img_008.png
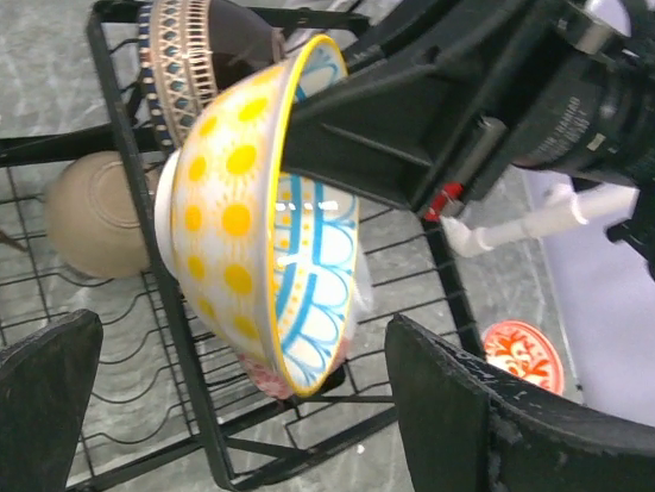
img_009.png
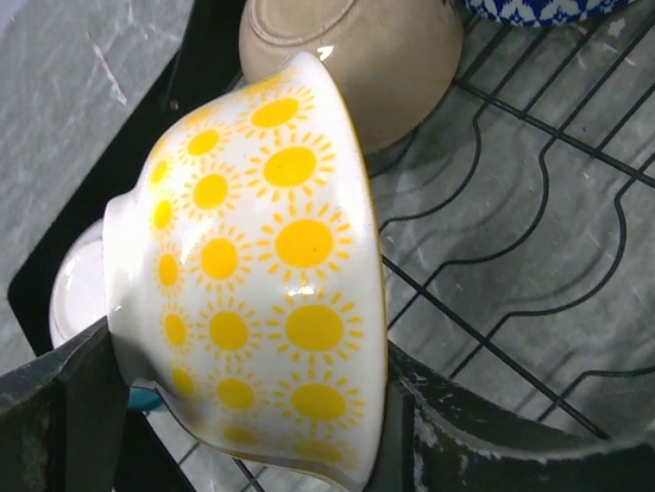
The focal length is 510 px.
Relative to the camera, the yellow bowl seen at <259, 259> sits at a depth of 4 in.
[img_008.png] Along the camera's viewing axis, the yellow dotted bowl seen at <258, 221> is 5 in out.
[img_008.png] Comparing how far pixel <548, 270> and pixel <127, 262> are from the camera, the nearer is pixel <127, 262>.
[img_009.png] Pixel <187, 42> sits 11 in from the camera.
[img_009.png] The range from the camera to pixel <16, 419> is 3 in.
